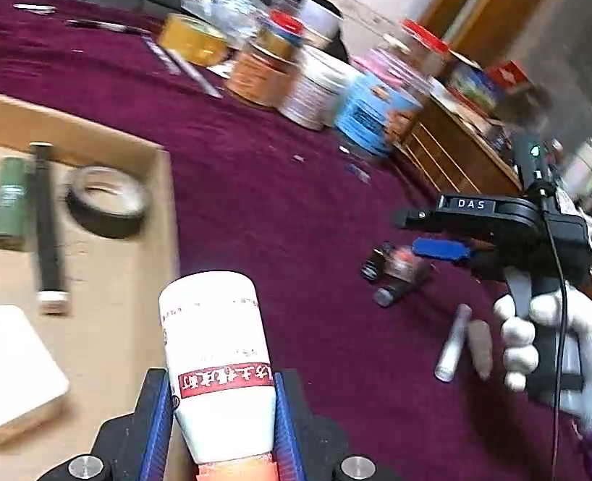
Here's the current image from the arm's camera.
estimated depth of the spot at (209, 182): 15 inches.
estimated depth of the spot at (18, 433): 6 inches.
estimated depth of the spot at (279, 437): 4 inches.
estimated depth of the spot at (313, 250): 16 inches.
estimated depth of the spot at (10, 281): 8 inches.
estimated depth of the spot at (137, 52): 21 inches.
